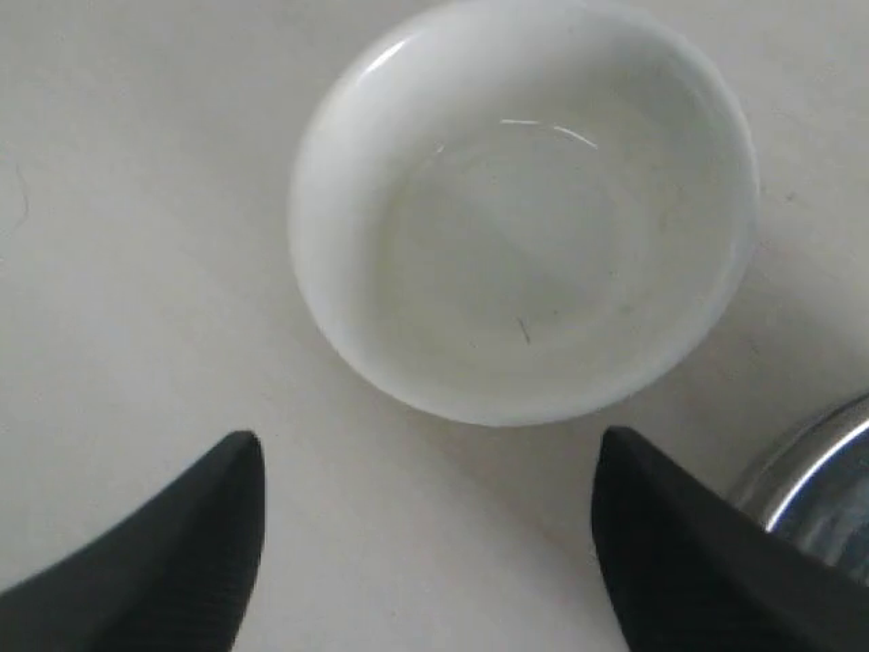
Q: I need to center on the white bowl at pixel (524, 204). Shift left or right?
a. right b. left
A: a.
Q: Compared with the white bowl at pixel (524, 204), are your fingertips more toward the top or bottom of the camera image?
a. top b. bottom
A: b.
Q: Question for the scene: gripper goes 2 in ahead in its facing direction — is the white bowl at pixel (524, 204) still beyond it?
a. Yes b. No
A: a.
